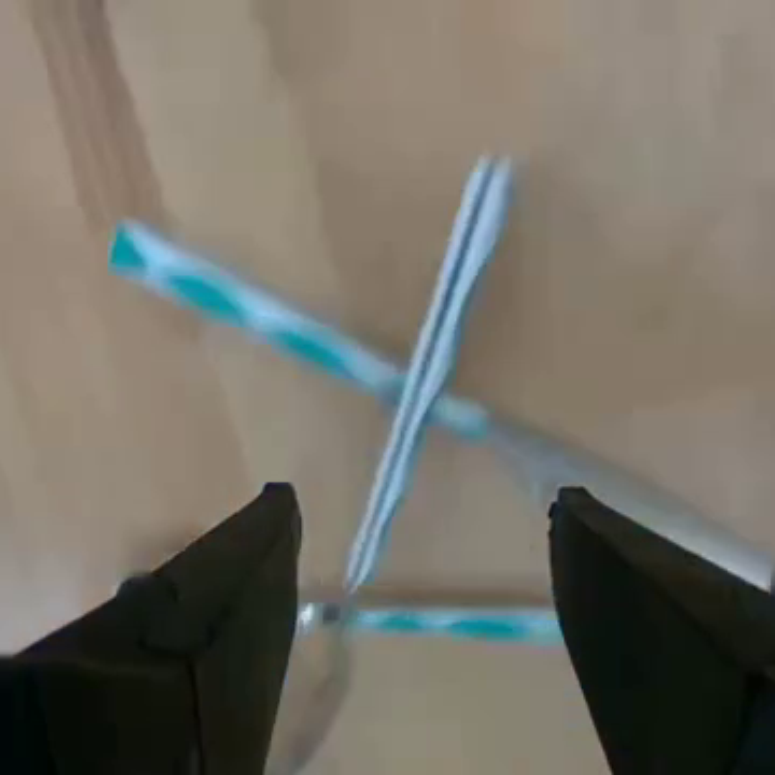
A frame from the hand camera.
- left or right from the jaws to the patterned handle @ (252, 313): Left.
- depth at the patterned handle @ (252, 313): 0.200 metres.
- hand-cam up/down offset from the gripper axis to the patterned handle @ (252, 313): 0.006 metres up.
